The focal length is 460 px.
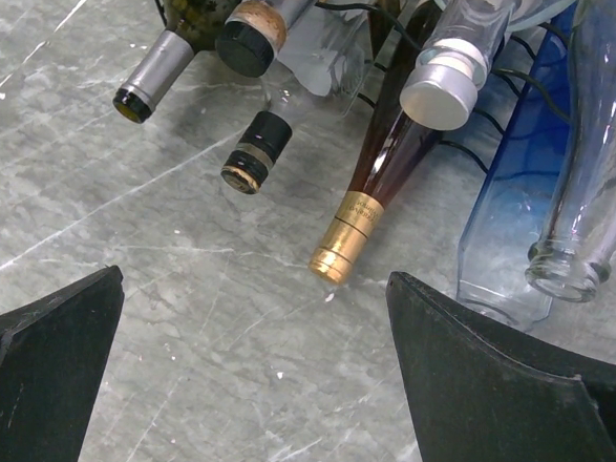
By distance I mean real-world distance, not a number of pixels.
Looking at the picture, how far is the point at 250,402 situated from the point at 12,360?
26.3 cm

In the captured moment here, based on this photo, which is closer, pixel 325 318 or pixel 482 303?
pixel 482 303

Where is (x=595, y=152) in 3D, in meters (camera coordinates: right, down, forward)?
(0.136, -0.037, 0.226)

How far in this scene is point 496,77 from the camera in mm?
397

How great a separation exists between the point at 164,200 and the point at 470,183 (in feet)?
0.821

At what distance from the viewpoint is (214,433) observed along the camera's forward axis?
12.57 inches

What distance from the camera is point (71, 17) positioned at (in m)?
0.396

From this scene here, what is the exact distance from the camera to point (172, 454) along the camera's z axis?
1.029ft

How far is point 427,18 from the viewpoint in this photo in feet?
1.138

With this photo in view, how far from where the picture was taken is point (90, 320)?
0.120m

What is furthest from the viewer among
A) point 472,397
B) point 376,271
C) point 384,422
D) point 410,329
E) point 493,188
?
point 376,271

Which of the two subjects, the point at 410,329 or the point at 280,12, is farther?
the point at 280,12

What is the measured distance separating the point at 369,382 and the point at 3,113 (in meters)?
0.373

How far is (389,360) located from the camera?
0.342 meters

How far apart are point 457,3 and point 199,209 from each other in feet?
0.746

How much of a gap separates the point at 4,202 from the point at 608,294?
48.2 centimetres

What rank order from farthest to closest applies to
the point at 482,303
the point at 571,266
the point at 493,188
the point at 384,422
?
the point at 384,422 > the point at 493,188 > the point at 482,303 > the point at 571,266

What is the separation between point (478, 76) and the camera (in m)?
0.217

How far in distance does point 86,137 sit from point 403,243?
276 millimetres

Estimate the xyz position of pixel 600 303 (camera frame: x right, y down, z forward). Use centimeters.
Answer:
(22.3, 5.6, 36.6)

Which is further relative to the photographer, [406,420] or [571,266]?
[406,420]

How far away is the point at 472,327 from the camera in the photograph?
9.8cm

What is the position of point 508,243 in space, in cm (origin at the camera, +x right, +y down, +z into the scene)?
(12.4, 0.7, 29.4)
